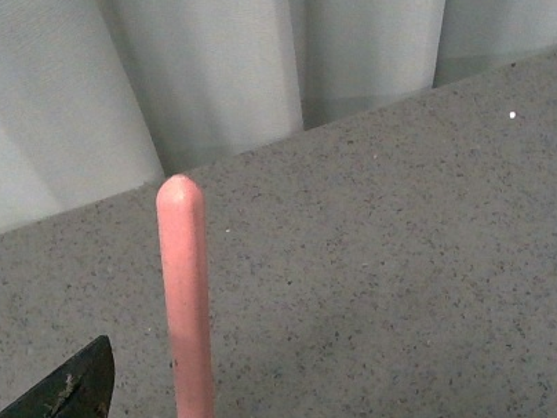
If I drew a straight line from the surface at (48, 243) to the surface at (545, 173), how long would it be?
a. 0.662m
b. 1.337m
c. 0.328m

c

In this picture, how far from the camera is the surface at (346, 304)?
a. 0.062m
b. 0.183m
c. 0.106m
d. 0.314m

d

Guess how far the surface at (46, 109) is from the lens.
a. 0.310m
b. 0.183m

a

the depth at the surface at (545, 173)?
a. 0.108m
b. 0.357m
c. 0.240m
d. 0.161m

b

